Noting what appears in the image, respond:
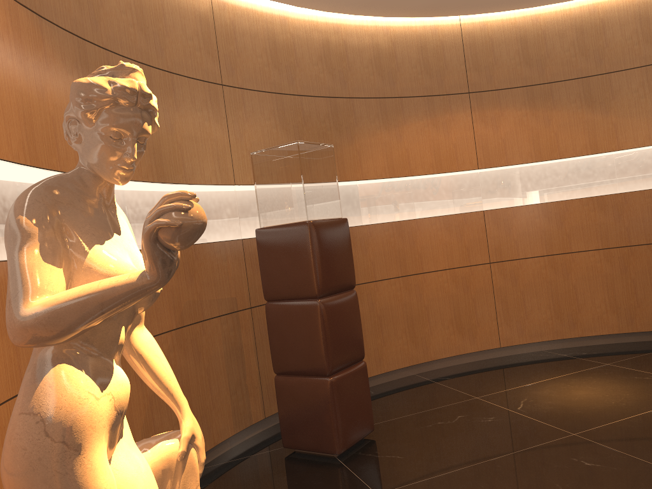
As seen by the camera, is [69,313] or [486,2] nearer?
[69,313]

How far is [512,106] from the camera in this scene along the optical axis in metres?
5.50

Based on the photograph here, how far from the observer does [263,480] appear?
3.35 m

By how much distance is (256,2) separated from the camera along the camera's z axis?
453cm

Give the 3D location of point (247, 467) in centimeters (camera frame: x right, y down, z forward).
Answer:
(-50, 141, 357)

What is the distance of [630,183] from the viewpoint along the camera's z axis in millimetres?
5380

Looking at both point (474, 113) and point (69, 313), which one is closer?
point (69, 313)

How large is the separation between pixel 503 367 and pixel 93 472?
4618mm

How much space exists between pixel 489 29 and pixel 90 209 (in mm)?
5146

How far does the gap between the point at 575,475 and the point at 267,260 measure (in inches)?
83.8

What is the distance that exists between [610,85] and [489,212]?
5.41 ft

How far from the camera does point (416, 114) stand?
535 cm

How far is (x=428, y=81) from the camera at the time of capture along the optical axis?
539cm

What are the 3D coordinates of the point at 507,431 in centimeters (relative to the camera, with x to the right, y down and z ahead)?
(117, 120, 362)

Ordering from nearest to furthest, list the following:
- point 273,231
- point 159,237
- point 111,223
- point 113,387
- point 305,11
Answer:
point 159,237, point 113,387, point 111,223, point 273,231, point 305,11

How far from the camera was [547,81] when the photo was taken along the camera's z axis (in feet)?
18.0

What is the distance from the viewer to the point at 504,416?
12.8 ft

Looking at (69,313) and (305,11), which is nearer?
(69,313)

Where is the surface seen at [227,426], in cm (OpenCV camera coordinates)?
(-67, 124, 387)

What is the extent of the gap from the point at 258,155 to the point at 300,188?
41 centimetres

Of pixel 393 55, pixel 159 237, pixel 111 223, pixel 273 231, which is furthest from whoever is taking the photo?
pixel 393 55

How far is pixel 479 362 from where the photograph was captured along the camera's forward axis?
5444 millimetres

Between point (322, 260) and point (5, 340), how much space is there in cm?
185
